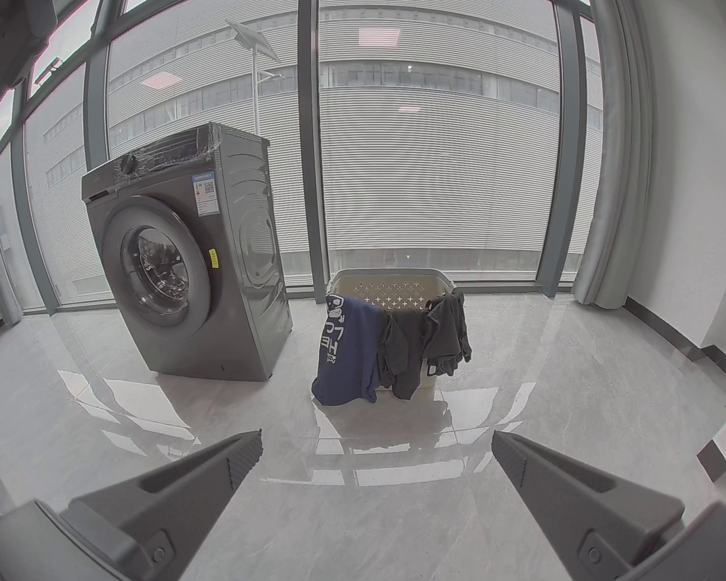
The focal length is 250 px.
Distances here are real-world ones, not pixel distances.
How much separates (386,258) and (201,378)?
1.143 meters

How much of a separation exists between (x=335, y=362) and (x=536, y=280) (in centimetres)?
157.7

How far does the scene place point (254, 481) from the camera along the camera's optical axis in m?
0.506

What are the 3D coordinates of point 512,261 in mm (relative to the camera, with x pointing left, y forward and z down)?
(-990, 1492, -203)

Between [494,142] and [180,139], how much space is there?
1.463 m

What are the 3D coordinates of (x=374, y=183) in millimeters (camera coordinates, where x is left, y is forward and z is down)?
(-63, 1305, -586)

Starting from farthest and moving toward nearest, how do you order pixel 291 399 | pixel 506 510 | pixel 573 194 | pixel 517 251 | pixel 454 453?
pixel 517 251 > pixel 573 194 > pixel 291 399 > pixel 454 453 > pixel 506 510

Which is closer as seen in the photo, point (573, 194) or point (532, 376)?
point (532, 376)

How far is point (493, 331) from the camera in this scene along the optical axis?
1102 mm

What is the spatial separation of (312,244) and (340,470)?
1.036 m

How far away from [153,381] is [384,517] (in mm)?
1033

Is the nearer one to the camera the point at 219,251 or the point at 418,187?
the point at 219,251

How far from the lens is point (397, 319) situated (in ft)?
2.120

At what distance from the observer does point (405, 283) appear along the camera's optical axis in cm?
89.1

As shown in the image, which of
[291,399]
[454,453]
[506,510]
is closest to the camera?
[506,510]

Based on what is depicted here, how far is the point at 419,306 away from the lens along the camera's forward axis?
0.917 metres

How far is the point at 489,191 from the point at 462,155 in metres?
0.265

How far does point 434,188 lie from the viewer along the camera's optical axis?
131.4 cm

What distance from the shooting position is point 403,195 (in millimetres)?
1333

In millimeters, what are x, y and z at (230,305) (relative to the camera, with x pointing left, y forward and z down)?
(402, 703, 40)

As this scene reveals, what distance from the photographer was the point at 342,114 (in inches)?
45.38

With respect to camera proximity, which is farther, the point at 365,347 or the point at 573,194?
the point at 573,194

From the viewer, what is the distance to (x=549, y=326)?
110.5 cm
